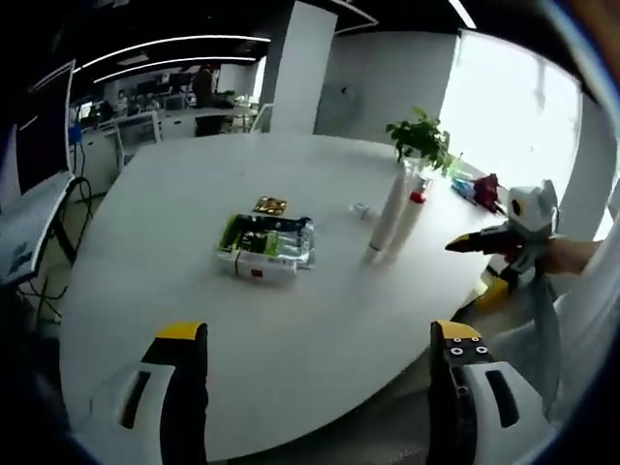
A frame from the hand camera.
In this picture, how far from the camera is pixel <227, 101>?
roughly 233.7 cm

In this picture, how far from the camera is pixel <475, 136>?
roughly 162.7 cm

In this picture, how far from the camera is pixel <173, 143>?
roughly 76.3 cm

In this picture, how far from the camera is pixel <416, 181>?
roughly 29.3 cm

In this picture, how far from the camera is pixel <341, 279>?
roughly 30.9 cm

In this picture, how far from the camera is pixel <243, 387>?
roughly 15.8 cm

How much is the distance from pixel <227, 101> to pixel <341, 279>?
roughly 311.7 cm

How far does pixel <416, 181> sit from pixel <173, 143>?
roughly 103.2 cm

